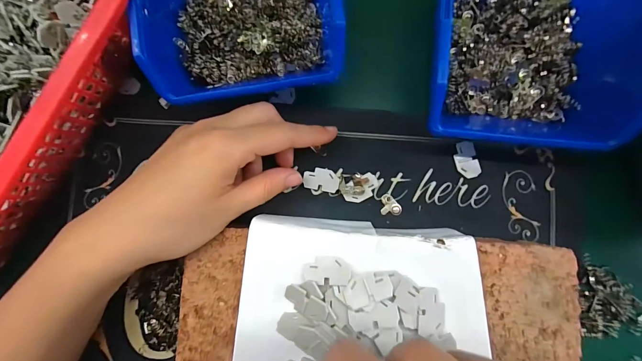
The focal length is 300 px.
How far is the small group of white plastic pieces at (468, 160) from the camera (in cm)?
21.4
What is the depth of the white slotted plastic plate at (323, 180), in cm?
21.7
